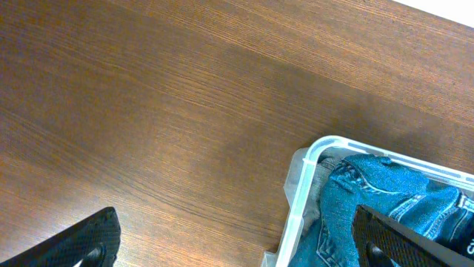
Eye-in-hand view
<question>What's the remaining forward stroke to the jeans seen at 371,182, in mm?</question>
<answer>123</answer>
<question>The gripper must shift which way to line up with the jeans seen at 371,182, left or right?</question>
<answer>right</answer>
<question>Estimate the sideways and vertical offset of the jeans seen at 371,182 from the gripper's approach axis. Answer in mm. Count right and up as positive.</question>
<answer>(134, -76)</answer>
